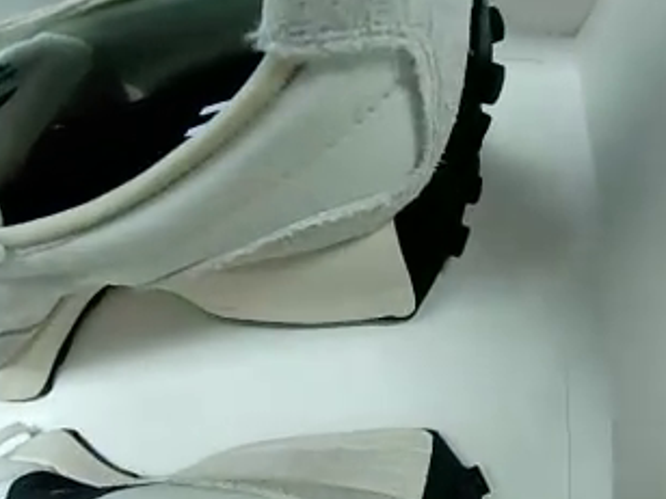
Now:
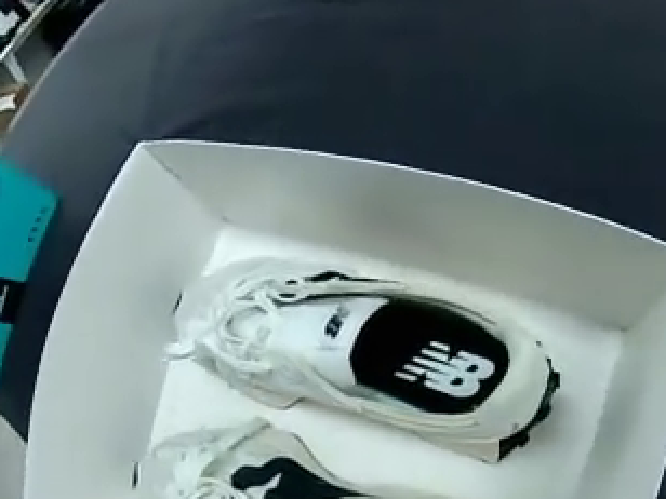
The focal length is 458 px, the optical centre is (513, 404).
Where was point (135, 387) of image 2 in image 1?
out of view
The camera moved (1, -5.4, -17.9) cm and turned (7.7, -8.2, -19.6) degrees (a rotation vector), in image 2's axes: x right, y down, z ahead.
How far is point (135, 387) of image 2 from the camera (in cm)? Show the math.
In image 1: out of view, so can't triangulate
Depth by eye ≈ 28.6 cm
